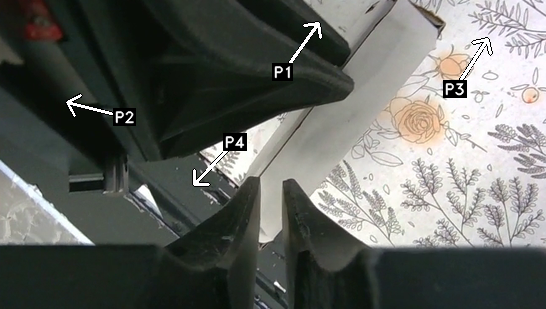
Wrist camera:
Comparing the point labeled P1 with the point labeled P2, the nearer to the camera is the point labeled P2.
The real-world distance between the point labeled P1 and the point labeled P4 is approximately 17.5cm.
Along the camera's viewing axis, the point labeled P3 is 21.2cm out.
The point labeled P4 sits 27.0cm from the camera.
